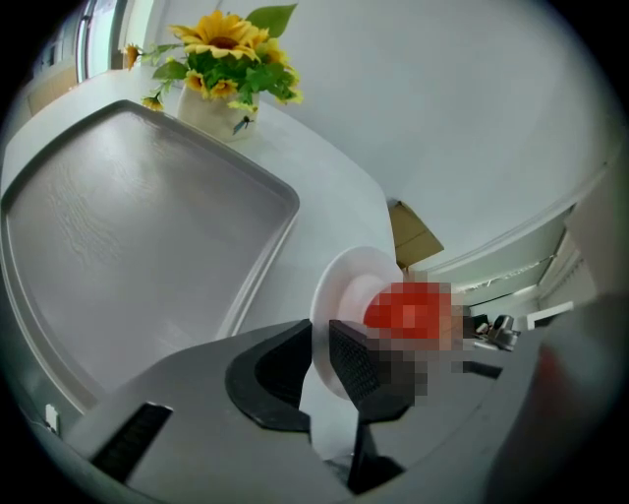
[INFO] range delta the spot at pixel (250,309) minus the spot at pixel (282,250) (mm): -44
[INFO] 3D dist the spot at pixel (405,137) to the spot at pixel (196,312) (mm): 708
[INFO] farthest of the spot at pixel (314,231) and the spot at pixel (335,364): spot at pixel (314,231)
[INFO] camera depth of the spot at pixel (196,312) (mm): 86
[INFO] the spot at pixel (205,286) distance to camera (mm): 97
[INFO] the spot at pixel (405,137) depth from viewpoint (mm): 422
